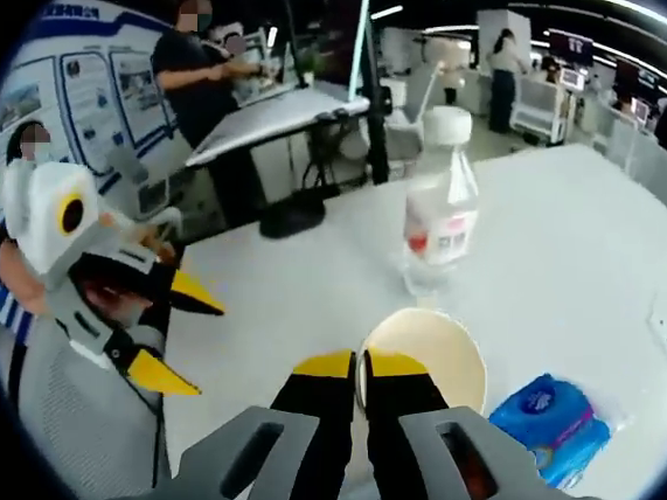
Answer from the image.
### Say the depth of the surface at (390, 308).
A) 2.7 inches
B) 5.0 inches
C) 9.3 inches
C

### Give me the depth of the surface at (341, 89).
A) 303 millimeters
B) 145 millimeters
A

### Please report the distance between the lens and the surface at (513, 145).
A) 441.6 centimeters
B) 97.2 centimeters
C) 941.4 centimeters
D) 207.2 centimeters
D

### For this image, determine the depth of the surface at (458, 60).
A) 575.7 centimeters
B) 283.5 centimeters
B

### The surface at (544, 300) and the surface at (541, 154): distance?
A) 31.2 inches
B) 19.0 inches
B

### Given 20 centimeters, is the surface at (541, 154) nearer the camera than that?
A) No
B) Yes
A

